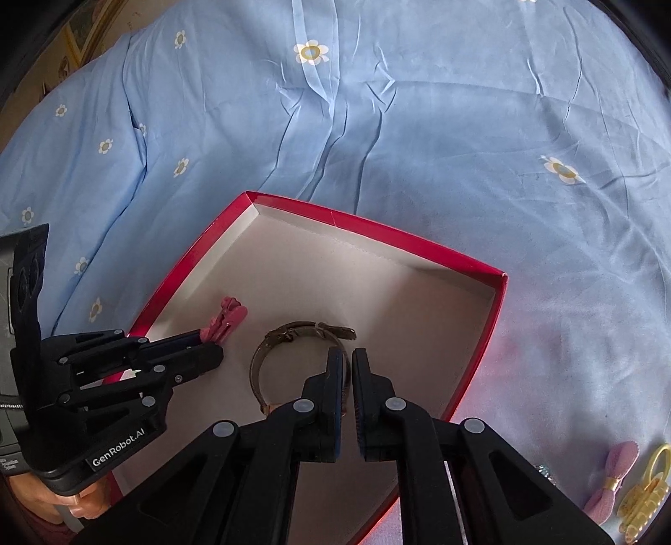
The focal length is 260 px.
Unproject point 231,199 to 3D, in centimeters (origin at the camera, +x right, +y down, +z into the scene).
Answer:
(-13.5, -10.8, 28.4)

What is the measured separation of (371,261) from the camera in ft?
0.536

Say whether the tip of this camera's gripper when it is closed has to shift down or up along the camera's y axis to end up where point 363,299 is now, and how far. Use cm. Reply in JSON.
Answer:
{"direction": "up", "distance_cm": 3.0}

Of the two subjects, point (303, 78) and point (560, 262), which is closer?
point (560, 262)

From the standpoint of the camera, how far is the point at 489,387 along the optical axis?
0.359 feet

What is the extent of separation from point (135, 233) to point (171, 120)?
271 millimetres

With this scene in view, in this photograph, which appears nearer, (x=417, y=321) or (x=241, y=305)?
(x=417, y=321)

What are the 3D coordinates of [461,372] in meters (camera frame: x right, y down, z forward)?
(0.060, 0.043, 0.114)

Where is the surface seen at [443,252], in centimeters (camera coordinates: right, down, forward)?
(5.6, -1.9, 13.1)

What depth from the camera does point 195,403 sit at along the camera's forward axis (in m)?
0.140

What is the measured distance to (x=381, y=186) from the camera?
197 mm

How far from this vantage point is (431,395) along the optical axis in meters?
0.114

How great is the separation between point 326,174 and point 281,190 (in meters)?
0.055

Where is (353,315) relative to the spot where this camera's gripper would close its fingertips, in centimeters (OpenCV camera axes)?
(0.6, -2.0, 2.0)

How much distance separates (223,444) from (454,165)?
235mm

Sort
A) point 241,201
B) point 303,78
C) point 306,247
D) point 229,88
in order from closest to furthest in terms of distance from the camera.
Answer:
point 306,247 → point 241,201 → point 303,78 → point 229,88

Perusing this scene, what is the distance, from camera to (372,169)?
208 mm

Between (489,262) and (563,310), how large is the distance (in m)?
0.056

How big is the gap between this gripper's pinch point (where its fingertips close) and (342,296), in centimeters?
4.2

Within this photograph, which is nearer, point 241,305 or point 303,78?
point 241,305

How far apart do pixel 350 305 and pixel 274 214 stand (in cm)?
10.8

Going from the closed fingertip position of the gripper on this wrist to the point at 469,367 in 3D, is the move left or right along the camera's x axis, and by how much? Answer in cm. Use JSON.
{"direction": "right", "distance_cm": 5.7}

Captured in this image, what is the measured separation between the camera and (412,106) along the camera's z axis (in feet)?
0.775

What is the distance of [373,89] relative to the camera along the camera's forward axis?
244 millimetres

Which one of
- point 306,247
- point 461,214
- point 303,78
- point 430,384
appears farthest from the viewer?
point 303,78

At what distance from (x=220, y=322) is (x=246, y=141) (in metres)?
0.302

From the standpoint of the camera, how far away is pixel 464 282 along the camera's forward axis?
0.135 m
